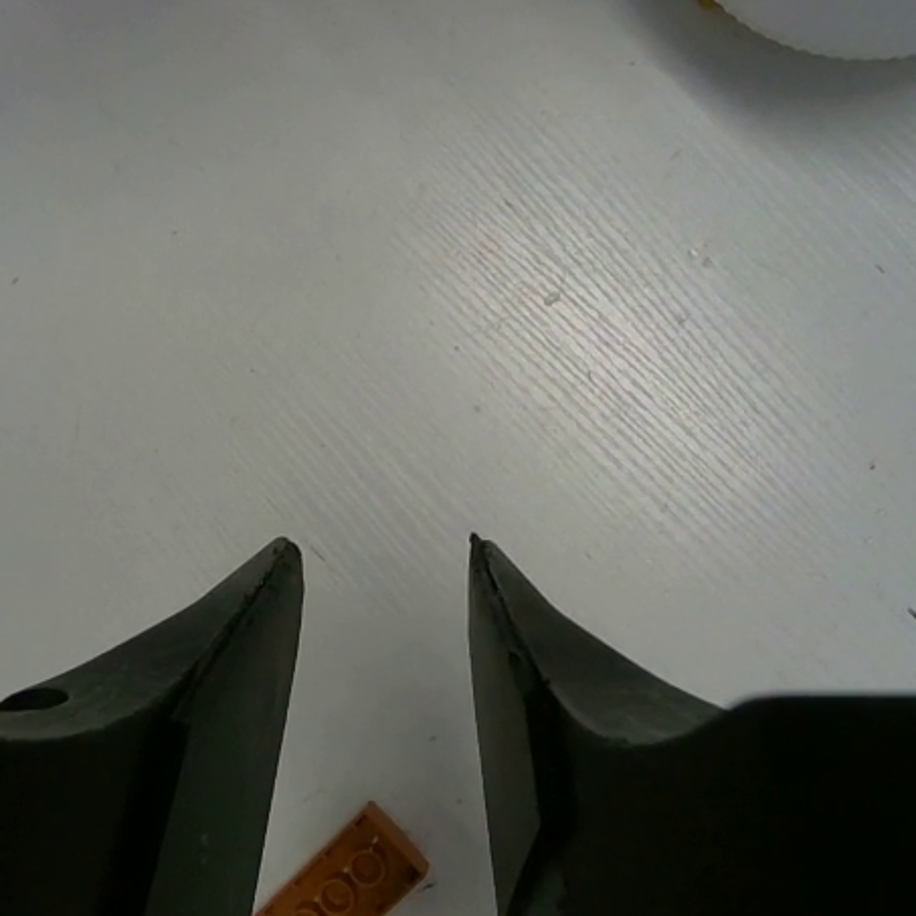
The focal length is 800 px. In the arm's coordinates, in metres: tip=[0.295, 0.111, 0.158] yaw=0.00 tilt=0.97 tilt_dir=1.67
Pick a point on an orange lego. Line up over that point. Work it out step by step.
Orange lego: at (369, 868)
Where the gripper would land: (457, 547)
Error right in the picture ≈ -0.031 m
Error up in the picture ≈ -0.115 m
Picture right, in the arm's axes = (cos(yaw), sin(yaw)) = (cos(0.00), sin(0.00)) = (1.000, 0.000)
Picture up, in the arm's axes = (-sin(yaw), cos(yaw)) = (0.000, 1.000)
Move = error right × picture right + error up × picture up = -0.031 × (1.000, 0.000) + (-0.115) × (0.000, 1.000) = (-0.031, -0.115) m
New position = tip + move = (0.295, 0.111) + (-0.031, -0.115) = (0.264, -0.004) m
Distance to move = √((-0.031)² + (-0.115)²) = 0.119 m
Already lined up (within 0.02 m)? 0.119 ≥ 0.02, so no
